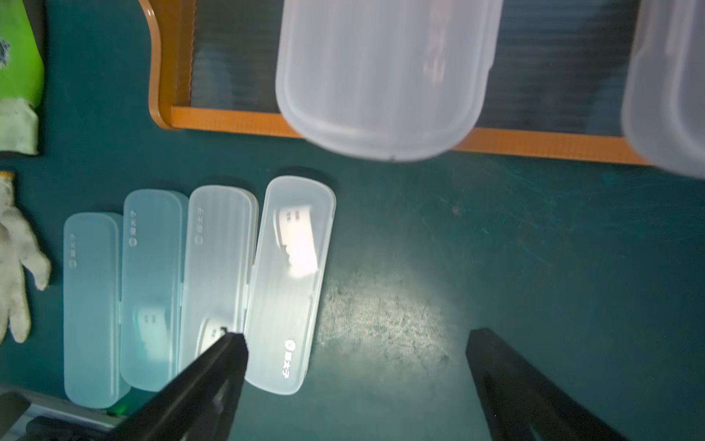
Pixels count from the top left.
**I need the distance between the fingertips and the labelled blue case at pixel [94, 383]. Measure in inches. Roughly is fine. Return JSON.**
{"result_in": 16}

